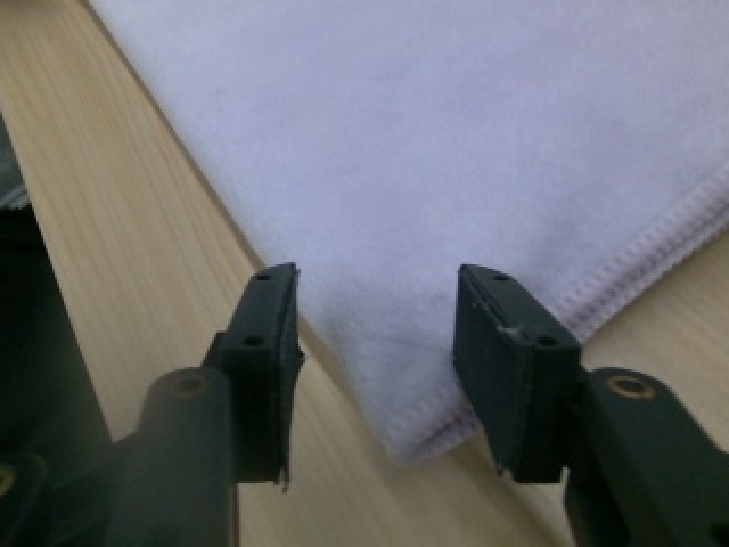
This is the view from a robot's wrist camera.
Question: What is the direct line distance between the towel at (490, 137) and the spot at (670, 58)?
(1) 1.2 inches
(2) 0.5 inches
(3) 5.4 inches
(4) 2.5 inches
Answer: 4

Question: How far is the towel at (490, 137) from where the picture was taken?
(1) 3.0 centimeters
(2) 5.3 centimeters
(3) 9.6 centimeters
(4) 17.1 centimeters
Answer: 4

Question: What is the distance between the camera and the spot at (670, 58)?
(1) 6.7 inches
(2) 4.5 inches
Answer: 1

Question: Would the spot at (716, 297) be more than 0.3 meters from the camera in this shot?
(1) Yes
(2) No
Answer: 2

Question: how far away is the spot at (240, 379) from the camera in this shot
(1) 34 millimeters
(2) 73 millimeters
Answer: 2

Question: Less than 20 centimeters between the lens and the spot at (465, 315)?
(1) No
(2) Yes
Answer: 2

